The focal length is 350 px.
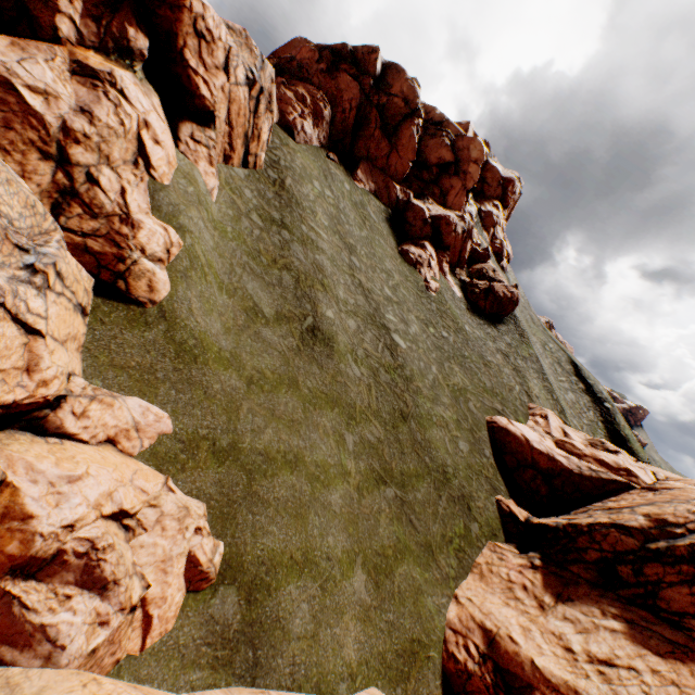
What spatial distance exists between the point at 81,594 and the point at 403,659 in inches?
468

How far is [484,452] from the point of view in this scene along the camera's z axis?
25.0 m

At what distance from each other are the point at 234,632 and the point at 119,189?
1443 centimetres

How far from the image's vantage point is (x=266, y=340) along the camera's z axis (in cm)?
1608

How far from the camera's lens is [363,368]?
2122 centimetres

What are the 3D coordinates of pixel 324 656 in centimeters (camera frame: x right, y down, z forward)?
(-76, 1000, 1124)

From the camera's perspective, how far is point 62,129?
10344 millimetres

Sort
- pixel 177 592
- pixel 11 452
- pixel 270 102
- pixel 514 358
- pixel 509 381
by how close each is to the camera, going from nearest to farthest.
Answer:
1. pixel 11 452
2. pixel 177 592
3. pixel 270 102
4. pixel 509 381
5. pixel 514 358

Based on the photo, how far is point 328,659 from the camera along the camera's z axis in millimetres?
11297

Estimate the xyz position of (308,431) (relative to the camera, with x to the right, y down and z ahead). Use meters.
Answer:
(-1.72, 3.75, 15.50)

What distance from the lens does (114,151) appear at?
39.0 ft

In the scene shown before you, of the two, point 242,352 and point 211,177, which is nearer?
point 242,352

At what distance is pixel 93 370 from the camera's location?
9.83m

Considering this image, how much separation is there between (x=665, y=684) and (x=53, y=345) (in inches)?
845

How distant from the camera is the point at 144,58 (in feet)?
46.2

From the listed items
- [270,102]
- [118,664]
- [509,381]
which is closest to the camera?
[118,664]

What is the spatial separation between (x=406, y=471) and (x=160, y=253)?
51.6ft

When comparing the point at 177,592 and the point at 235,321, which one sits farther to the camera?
the point at 235,321

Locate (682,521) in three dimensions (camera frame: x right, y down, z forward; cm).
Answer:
(1601, 833, 1661)

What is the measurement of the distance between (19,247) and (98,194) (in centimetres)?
523

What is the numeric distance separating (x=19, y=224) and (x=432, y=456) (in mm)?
20531

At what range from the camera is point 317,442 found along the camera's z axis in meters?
15.7

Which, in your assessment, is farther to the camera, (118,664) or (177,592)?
(177,592)
